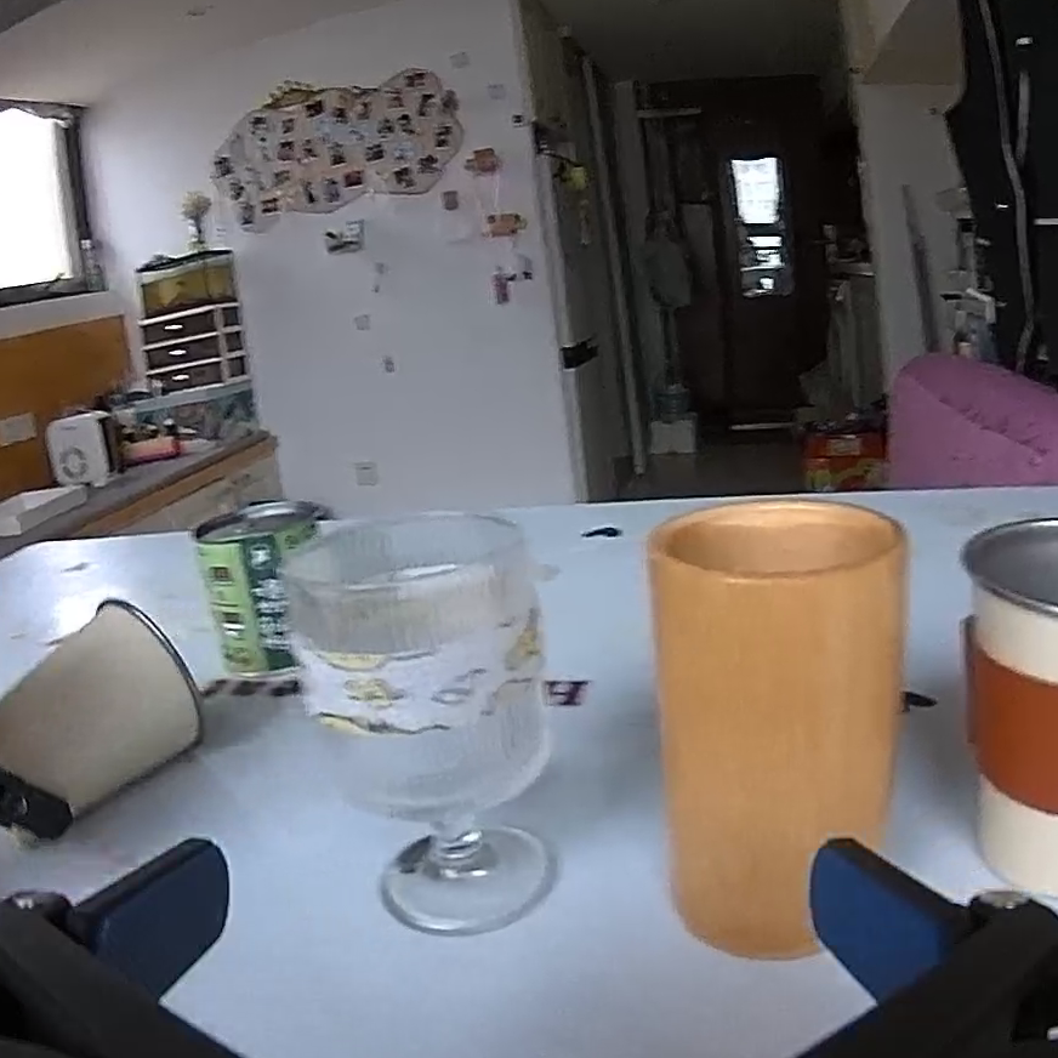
Which way should the wooden cup slide to get closer to the centre of the photo, right or left? left
Between saying the wooden cup is on the photo's right and saying it is on the photo's left, which is accurate, the second or the first? the first
